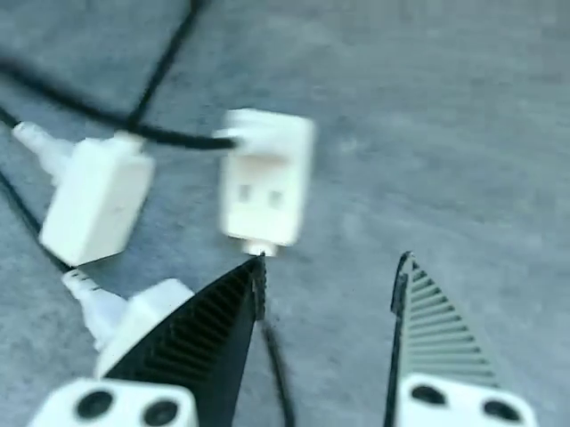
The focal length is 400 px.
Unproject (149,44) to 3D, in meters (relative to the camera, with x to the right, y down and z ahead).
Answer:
(-0.061, -0.078, 0.183)

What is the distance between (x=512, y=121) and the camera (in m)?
0.161

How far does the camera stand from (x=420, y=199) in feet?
0.562

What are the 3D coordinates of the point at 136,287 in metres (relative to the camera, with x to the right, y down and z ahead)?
(-0.072, 0.036, 0.200)

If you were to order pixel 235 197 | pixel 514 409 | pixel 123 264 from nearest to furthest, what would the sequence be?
pixel 514 409 → pixel 235 197 → pixel 123 264

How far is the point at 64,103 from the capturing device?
194mm

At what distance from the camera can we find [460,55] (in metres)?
0.161

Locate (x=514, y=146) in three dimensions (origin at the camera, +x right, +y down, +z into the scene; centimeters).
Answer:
(9.3, -2.8, 16.2)

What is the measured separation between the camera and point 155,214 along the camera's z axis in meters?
0.194

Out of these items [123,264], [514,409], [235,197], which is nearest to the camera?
[514,409]

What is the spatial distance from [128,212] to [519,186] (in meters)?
0.168

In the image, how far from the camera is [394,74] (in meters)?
0.167

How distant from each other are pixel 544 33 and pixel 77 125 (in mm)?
205

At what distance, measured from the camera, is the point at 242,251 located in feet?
0.619

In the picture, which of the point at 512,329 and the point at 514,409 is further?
the point at 512,329

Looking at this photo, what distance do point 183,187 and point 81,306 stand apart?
0.083 m

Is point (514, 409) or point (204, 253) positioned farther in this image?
point (204, 253)

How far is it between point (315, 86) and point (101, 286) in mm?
142

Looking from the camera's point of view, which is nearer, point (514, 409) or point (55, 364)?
point (514, 409)

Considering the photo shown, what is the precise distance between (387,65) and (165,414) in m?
0.150

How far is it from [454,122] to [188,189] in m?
0.120

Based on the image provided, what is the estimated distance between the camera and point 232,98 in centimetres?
18.0

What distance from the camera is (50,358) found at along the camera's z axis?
21.1cm
